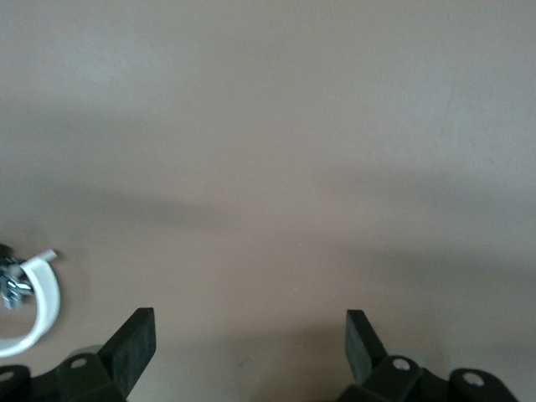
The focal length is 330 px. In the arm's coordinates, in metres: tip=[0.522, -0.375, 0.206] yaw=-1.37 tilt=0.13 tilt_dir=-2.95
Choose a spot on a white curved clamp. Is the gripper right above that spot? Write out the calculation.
White curved clamp: at (39, 274)
Spot straight below the gripper: (261, 218)
Offset right in the image ≈ -0.256 m
Offset up in the image ≈ -0.057 m
Image right, in the arm's axes = (cos(yaw), sin(yaw)) = (cos(-1.37), sin(-1.37)) = (0.199, -0.980)
Image up, in the arm's axes = (-sin(yaw), cos(yaw)) = (0.980, 0.199)
Move = offset right · image right + offset up · image up = -0.256 · (0.199, -0.980) + (-0.057) · (0.980, 0.199) = (-0.107, 0.240) m
Target = tip + move = (0.522, -0.375) + (-0.107, 0.240) = (0.415, -0.135) m
Distance to move = √((-0.107)² + 0.240²) = 0.263 m
Lined up (within 0.02 m)? 0.263 ≥ 0.02, so no
